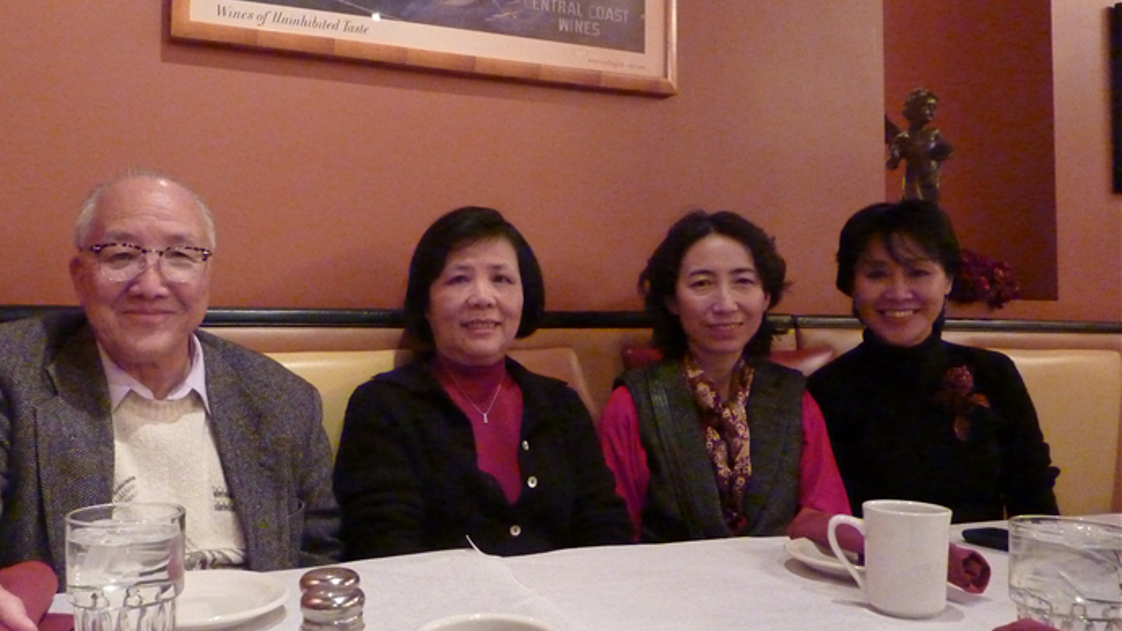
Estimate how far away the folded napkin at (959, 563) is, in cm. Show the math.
Edge pixels: (795, 521), (990, 577)
Real size ≈ 21.2 cm
Size in the image = √((990 − 795)² + (577 − 521)²) = 203 px
Focal length ≈ 940 px
Depth = focal length × real size ÷ size in the image = 940 × 21.2 ÷ 203 = 98.2 cm
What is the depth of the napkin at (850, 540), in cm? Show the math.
Edge pixels: (793, 522), (990, 578)
Real size ≈ 21.4 cm
Size in the image = √((990 − 793)² + (578 − 522)²) = 205 px
Depth = focal length × real size ÷ size in the image = 940 × 21.4 ÷ 205 = 98.1 cm
